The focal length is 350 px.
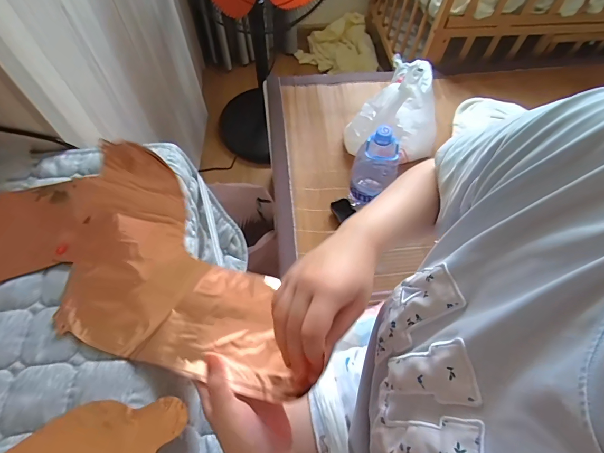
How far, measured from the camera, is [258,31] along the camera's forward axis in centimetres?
114.1

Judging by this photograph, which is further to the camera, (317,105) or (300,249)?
(317,105)

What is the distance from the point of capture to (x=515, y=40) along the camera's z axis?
1.206m

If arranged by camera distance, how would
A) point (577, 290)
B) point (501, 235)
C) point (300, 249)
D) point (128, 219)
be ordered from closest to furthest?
point (577, 290)
point (501, 235)
point (128, 219)
point (300, 249)

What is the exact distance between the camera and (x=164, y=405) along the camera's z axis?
1.163 ft

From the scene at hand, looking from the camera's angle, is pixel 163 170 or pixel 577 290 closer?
pixel 577 290

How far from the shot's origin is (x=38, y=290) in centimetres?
41.2

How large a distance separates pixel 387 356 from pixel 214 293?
0.696 feet

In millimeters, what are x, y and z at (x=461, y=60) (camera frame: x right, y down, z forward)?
(587, -613, 1275)

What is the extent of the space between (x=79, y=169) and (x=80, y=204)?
6.8 cm

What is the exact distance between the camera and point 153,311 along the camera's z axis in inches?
15.90

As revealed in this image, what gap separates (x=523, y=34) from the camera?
1.178 metres

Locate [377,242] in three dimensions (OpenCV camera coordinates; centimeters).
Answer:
(8.2, 1.7, 37.8)

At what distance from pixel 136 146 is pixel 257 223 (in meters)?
0.697

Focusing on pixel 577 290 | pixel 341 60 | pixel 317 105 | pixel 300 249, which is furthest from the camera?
pixel 341 60

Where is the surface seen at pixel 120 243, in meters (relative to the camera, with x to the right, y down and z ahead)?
(-0.230, 0.021, 0.437)

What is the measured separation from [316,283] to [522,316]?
0.158 meters

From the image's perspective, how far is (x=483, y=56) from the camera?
4.161 ft

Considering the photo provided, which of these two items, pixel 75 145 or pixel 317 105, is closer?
pixel 75 145

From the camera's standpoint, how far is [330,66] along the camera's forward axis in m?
1.712

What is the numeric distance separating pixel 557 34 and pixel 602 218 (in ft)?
4.567

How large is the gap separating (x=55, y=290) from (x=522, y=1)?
4.801 feet

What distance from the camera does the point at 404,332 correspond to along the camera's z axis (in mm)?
331
